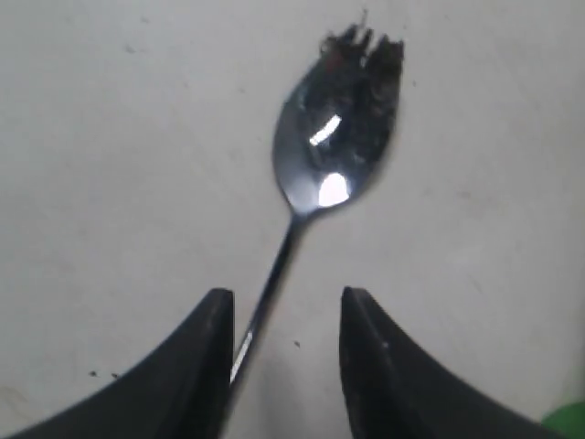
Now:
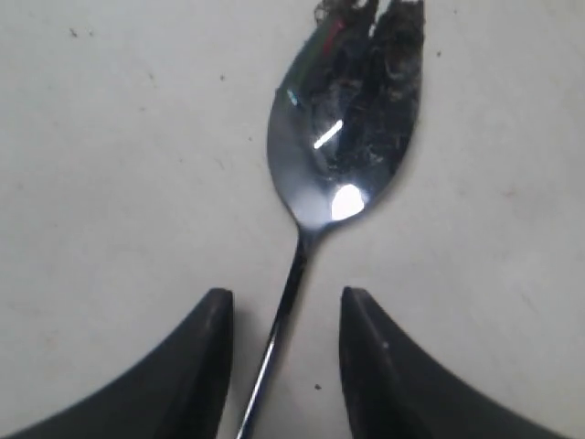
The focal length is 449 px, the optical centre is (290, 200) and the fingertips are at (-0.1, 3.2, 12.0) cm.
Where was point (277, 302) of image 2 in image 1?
[267, 272]
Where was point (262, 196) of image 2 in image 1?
[263, 183]
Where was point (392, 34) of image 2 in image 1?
[379, 66]
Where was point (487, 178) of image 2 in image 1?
[447, 180]
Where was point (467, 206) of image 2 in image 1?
[430, 202]
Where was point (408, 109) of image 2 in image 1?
[386, 122]
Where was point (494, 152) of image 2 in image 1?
[453, 160]
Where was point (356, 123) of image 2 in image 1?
[345, 130]
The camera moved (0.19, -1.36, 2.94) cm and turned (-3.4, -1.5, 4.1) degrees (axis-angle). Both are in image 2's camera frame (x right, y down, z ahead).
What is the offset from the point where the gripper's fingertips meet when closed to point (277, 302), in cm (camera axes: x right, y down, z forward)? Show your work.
In image 1: (267, 272)
Lens distortion: small
With the camera's turn undone = (267, 272) rotated by (3.4, 1.5, -4.1) degrees = (283, 246)
Disparity in y = 246 − 302 = -56 px
Pixels from centre = 246 − 200 = 46 px
Depth = (focal length × move down − pixels from centre × move ahead) / disparity = (449 × (-1.36) − 46 × 2.94) / (-56) = (-610.64 − 135.24) / (-56) = -745.88 / (-56) = 13.3 cm
Right of the camera = (x − centre x) × depth / focal length = (277 − 290) × 13.3 / 449 = -0.4 cm
Down from the camera = (y − centre y) × depth / focal length = (302 − 200) × 13.3 / 449 = 3.0 cm
From the fingertips = (right, down, depth) − fingertips = (-0.4, 3.0, 13.3) − (-0.1, 3.2, 12.0) = (-0.3, -0.2, 1.3) cm
Would closing now pinch that exact spot? maybe
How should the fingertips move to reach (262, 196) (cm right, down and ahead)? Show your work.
In image 1: (263, 183)
Lens distortion: small
With the camera's turn undone = (263, 183) rotated by (3.4, 1.5, -4.1) degrees = (273, 158)
Disparity in y = 158 − 196 = -38 px
Pixels from centre = 158 − 200 = -42 px
Depth = (focal length × move down − pixels from centre × move ahead) / disparity = (449 × (-1.36) − (-42) × 2.94) / (-38) = (-610.64 − (-123.48)) / (-38) = -487.16 / (-38) = 12.8 cm
Right of the camera = (x − centre x) × depth / focal length = (262 − 290) × 12.8 / 449 = -0.8 cm
Down from the camera = (y − centre y) × depth / focal length = (196 − 200) × 12.8 / 449 = -0.1 cm
From the fingertips = (right, down, depth) − fingertips = (-0.8, -0.1, 12.8) − (-0.1, 3.2, 12.0) = (-0.7, -3.3, 0.8) cm
Would closing now pinch that exact spot? no
